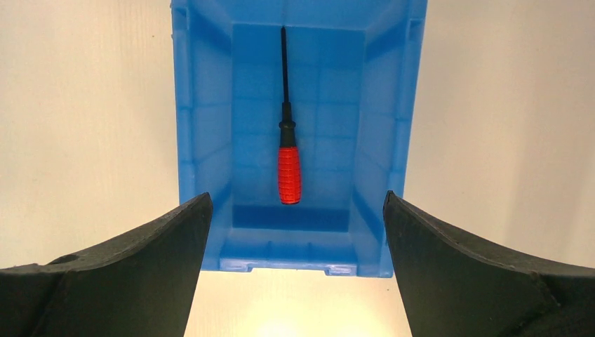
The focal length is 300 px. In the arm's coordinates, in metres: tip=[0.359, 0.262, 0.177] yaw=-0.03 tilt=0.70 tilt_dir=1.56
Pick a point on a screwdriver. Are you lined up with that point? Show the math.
Screwdriver: pixel (288, 168)
Spot straight below the gripper: (300, 156)
Gap right in the picture ≈ -0.013 m
Gap up in the picture ≈ -0.010 m
Picture right, in the arm's axes = (cos(yaw), sin(yaw)) = (cos(-0.03), sin(-0.03)) = (1.000, -0.030)
Picture up, in the arm's axes = (-sin(yaw), cos(yaw)) = (0.030, 1.000)
Move = gap right · picture right + gap up · picture up = -0.013 · (1.000, -0.030) + (-0.010) · (0.030, 1.000) = (-0.013, -0.010) m
New position = tip + move = (0.359, 0.262) + (-0.013, -0.010) = (0.346, 0.252) m
Distance to move = √((-0.013)² + (-0.010)²) = 0.016 m
Lined up (within 0.02 m)? 0.016 < 0.02, so yes
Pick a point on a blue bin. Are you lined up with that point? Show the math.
Blue bin: pixel (353, 38)
Spot straight below the gripper: (300, 156)
Gap right in the picture ≈ 0.050 m
Gap up in the picture ≈ 0.113 m
Picture right, in the arm's axes = (cos(yaw), sin(yaw)) = (cos(-0.03), sin(-0.03)) = (1.000, -0.030)
Picture up, in the arm's axes = (-sin(yaw), cos(yaw)) = (0.030, 1.000)
Move = gap right · picture right + gap up · picture up = 0.050 · (1.000, -0.030) + 0.113 · (0.030, 1.000) = (0.053, 0.112) m
New position = tip + move = (0.359, 0.262) + (0.053, 0.112) = (0.412, 0.374) m
Distance to move = √(0.053² + 0.112²) = 0.124 m
Lined up (within 0.02 m)? 0.124 ≥ 0.02, so no
